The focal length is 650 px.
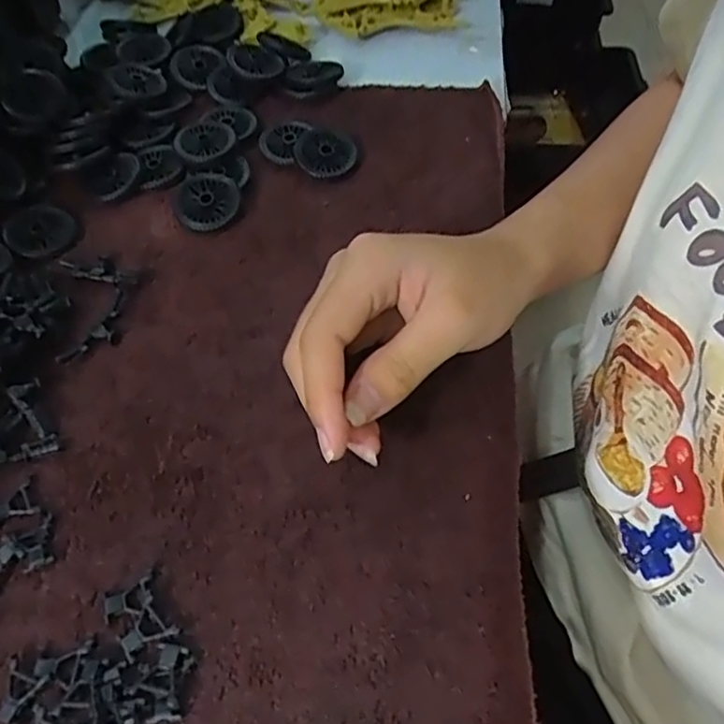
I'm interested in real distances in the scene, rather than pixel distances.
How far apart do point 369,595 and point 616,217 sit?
217 millimetres

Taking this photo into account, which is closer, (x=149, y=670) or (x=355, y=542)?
(x=149, y=670)

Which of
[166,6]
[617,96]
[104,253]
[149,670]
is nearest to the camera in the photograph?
[149,670]

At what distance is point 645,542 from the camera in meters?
0.309

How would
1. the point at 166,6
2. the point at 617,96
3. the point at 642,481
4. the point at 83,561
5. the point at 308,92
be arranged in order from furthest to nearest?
the point at 617,96, the point at 166,6, the point at 308,92, the point at 642,481, the point at 83,561

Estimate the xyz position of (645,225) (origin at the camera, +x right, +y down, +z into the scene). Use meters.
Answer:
(0.135, -0.065, 0.310)

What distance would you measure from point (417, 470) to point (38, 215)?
253 mm

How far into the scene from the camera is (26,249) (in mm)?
350

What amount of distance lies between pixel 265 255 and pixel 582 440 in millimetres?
197

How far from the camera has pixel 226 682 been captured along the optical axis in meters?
0.232

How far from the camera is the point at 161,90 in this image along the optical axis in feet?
1.358

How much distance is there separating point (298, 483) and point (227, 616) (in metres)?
0.059

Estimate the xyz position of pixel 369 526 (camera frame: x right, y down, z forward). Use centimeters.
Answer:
(0.3, 6.6, 26.4)

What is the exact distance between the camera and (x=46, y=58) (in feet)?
1.347

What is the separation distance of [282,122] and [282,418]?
202mm

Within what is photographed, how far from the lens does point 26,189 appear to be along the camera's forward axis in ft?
1.212

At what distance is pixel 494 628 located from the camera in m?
0.242

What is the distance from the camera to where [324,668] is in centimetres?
23.4

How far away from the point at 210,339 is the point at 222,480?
0.249 feet

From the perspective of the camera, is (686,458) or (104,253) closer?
(686,458)

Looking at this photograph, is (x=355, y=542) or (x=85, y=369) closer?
(x=355, y=542)

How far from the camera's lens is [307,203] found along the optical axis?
0.370 m

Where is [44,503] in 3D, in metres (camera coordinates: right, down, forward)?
(-0.132, 0.059, 0.272)
